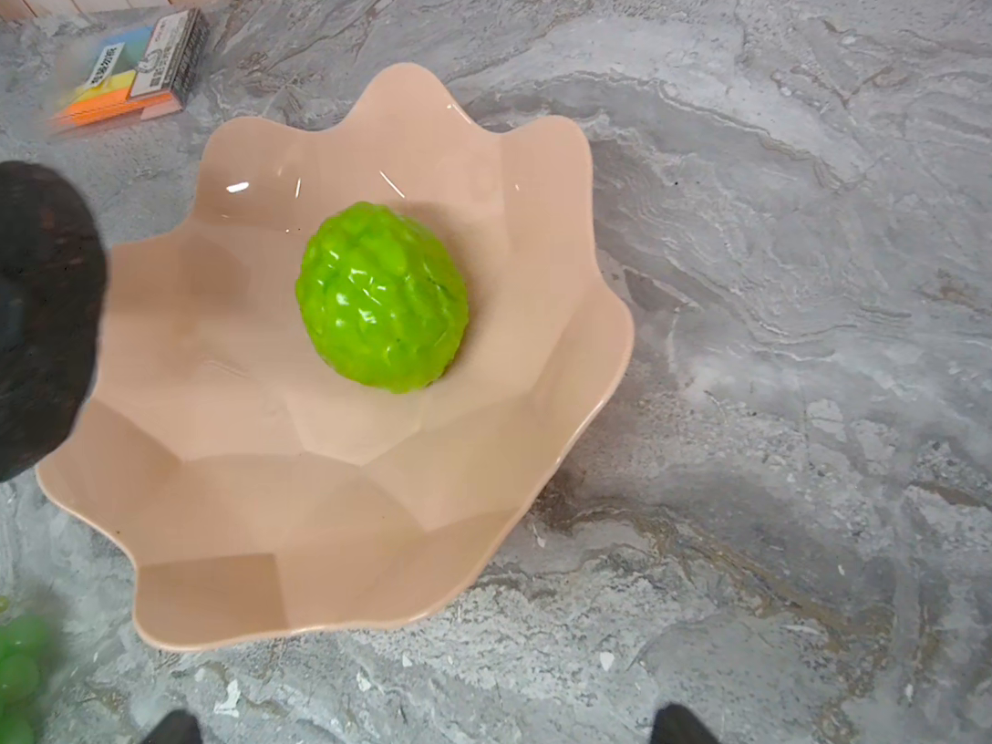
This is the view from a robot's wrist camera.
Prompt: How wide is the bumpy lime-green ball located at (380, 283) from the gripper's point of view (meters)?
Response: 0.073 m

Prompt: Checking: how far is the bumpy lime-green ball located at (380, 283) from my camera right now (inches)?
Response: 9.5 in

